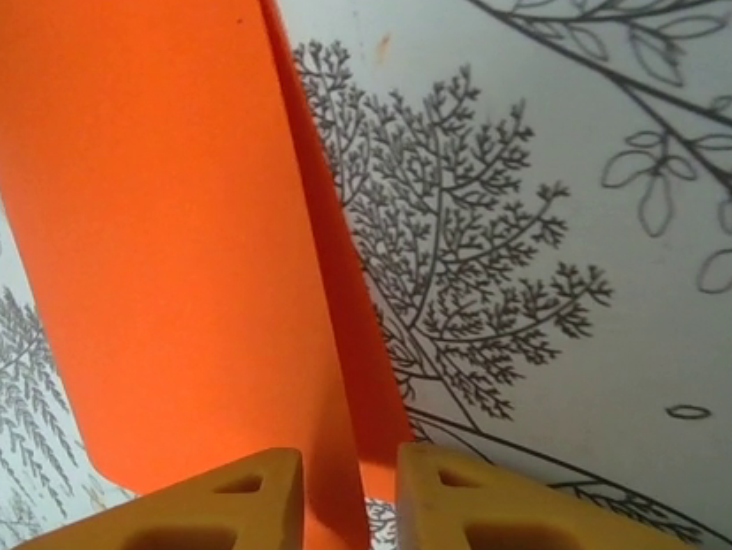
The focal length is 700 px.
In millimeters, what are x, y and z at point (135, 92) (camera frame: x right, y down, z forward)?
(-36, -28, 106)

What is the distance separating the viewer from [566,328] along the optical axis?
0.073 metres

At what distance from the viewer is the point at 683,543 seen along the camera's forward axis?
0.223ft

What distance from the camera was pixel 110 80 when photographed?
0.359ft

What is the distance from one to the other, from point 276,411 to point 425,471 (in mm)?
37

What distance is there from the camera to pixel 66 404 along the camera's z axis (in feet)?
0.601

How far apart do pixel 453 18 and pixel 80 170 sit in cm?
8.6

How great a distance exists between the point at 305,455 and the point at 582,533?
5.2 cm

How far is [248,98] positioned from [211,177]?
17 millimetres

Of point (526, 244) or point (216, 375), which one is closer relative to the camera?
point (526, 244)

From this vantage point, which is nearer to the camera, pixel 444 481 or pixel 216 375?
pixel 444 481

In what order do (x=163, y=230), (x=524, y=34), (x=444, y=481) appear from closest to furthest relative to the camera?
(x=524, y=34), (x=444, y=481), (x=163, y=230)

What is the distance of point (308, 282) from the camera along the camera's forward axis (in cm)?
9.6

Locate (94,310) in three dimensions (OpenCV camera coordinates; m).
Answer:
(-0.057, 0.007, 0.146)

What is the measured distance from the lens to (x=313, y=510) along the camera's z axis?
0.119 metres

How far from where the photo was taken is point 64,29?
0.112 m

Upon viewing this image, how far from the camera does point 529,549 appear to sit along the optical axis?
0.249ft

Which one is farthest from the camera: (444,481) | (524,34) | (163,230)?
(163,230)

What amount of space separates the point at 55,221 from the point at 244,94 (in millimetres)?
73

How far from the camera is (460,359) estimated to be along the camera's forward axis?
8.5 centimetres

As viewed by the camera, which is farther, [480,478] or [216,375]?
[216,375]

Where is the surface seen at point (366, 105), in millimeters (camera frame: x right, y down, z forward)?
(0, -19, 78)
